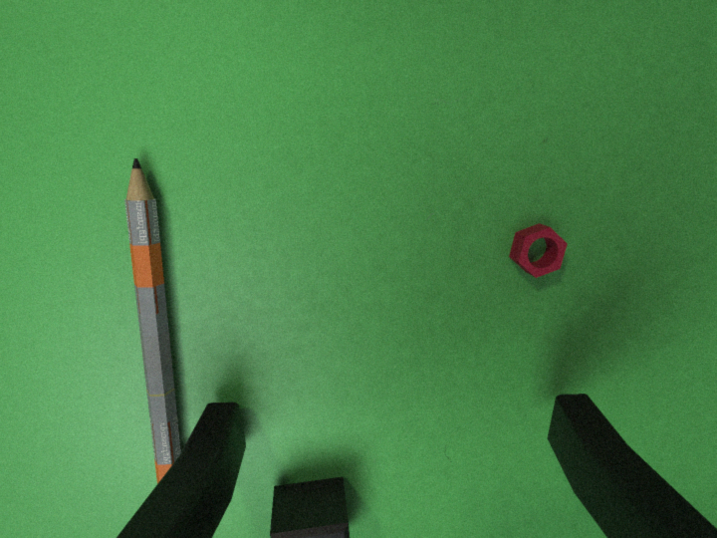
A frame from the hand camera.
Q: What is the distance between the camera and the nut at x=549, y=255? Report lengths in centimeters. Answer in a sentence.
A: Looking through the camera, the nut at x=549, y=255 is about 13.6 centimeters away.
Q: From this vantage point, how far off is the cube at x=310, y=510? Report lengths in centimeters. Answer in a sentence.
A: The distance between the camera and the cube at x=310, y=510 comes out to 13.6 centimeters.
Q: Point x=706, y=125 to the nut at x=549, y=255, how far? Report lengths in centimeters. Answer in a sentence.
A: Point x=706, y=125 and the nut at x=549, y=255 sit about 5.8 centimeters from each other.
